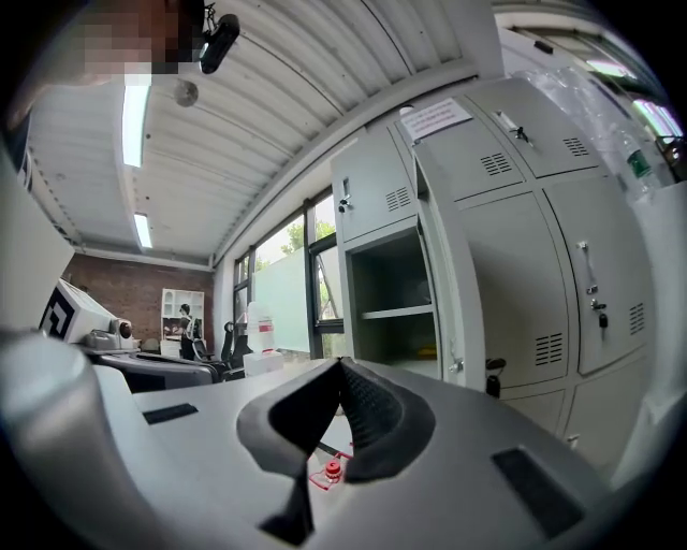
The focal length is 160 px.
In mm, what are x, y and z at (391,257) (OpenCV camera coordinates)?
(201, -81, 657)

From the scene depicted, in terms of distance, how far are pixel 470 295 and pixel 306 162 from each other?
6.157ft

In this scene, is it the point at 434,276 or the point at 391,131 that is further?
the point at 391,131

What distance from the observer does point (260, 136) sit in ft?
4.017

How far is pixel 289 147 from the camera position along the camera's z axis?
1.428 m

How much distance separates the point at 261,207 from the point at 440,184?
7.910 ft

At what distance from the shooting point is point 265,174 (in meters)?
1.708

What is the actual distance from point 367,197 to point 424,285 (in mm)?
417

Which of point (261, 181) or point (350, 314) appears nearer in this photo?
point (350, 314)

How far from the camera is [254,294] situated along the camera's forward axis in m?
2.642

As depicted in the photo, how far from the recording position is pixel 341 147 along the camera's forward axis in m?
1.266

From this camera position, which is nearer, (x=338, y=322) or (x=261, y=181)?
(x=338, y=322)

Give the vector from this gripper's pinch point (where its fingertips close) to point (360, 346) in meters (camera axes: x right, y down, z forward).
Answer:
(0.062, 0.169, 0.386)

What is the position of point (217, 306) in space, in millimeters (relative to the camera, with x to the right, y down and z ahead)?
(-2903, 694, 3181)

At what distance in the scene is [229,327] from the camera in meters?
2.143

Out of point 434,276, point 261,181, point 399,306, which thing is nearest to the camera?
point 434,276

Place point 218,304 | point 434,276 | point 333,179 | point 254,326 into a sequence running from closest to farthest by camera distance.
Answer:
point 434,276, point 333,179, point 254,326, point 218,304

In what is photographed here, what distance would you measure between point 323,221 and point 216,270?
3.453m

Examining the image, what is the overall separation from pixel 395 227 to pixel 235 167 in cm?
209.9

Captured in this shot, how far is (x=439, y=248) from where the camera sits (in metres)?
0.241

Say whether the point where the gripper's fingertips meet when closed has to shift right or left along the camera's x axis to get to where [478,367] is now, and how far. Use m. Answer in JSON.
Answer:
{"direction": "right", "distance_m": 0.130}

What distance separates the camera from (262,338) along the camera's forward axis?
131.6 cm

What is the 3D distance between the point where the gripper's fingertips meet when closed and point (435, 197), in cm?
18.3

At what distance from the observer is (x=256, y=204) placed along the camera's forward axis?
2.013 m

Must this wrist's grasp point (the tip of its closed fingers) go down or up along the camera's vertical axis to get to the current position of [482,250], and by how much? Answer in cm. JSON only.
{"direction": "up", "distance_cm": 11.1}

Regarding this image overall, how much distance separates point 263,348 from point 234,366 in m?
0.985

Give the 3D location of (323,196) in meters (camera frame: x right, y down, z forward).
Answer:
(-0.230, -0.960, 1.808)
